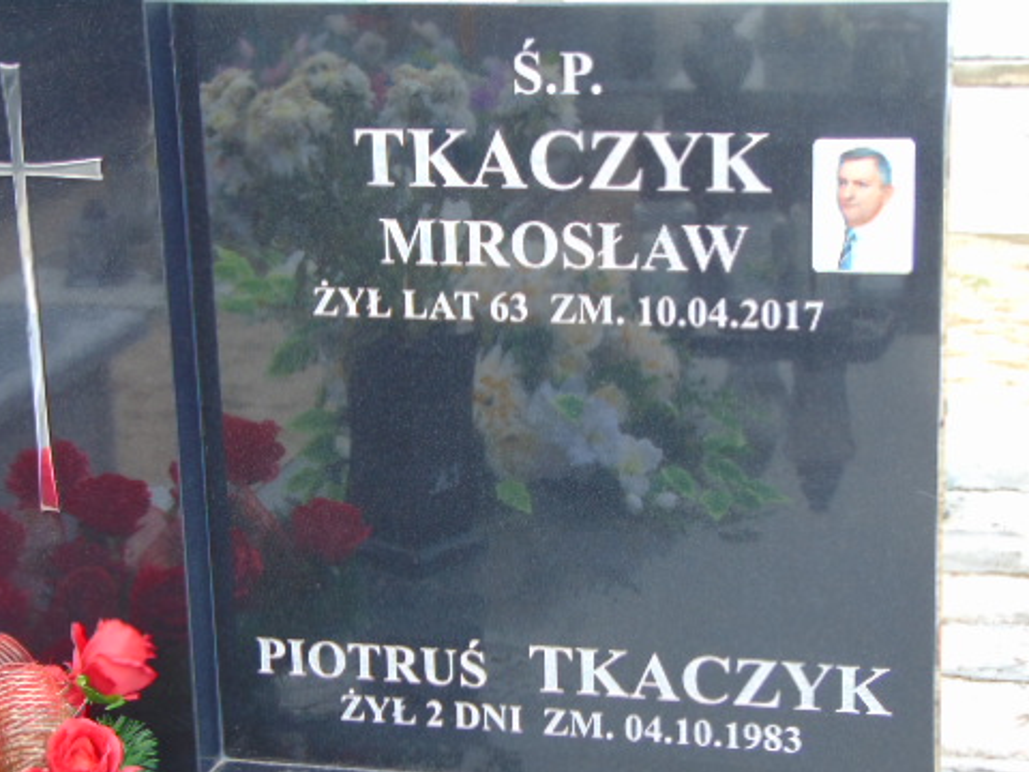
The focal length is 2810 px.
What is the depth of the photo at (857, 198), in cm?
246.7
